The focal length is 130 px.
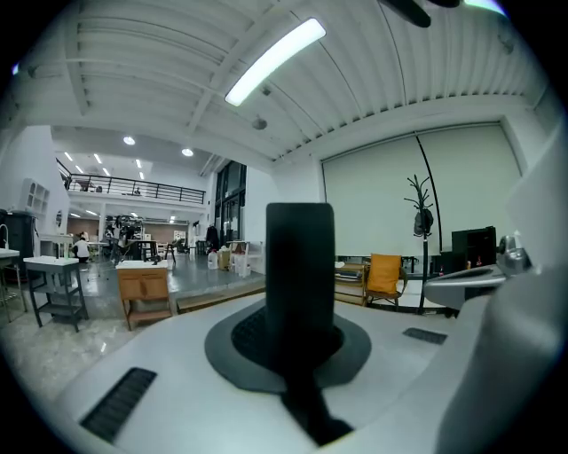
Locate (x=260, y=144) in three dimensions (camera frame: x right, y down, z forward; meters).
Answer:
(-0.251, -0.959, 1.402)

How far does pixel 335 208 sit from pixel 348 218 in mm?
172

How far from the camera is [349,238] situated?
1241 millimetres

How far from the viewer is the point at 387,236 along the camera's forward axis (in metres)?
1.004

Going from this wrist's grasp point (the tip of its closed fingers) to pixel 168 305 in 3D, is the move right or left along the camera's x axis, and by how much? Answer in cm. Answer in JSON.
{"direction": "left", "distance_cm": 83.5}

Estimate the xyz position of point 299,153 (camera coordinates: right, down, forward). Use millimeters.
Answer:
(205, -869, 1456)

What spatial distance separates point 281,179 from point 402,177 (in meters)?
1.368

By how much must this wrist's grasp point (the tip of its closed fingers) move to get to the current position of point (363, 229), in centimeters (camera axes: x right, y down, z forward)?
(76.1, -3.6, 104.4)

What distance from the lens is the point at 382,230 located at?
1039 mm

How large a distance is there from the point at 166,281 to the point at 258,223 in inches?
56.18

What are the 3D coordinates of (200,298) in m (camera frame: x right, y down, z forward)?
(-0.701, 0.610, 0.965)

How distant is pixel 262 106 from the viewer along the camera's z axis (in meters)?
0.876

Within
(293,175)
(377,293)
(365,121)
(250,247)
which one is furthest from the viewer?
(250,247)

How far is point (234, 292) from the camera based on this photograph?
118.9 cm

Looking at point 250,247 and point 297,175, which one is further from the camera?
point 250,247

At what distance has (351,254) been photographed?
1.210 meters

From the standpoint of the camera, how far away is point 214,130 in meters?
1.079

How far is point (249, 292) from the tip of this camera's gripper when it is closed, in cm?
129.9

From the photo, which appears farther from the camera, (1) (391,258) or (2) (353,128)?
(2) (353,128)

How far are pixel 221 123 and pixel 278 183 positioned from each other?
100.3 centimetres

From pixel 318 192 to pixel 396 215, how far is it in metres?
0.782

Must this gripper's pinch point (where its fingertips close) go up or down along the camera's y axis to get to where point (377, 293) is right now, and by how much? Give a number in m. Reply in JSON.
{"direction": "down", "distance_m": 0.428}

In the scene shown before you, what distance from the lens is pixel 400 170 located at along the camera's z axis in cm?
92.1

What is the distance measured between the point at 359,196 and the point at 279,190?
3.288ft

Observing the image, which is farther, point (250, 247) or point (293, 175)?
point (250, 247)

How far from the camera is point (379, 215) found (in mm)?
1062

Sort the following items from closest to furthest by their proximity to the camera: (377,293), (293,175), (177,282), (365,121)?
1. (377,293)
2. (365,121)
3. (177,282)
4. (293,175)
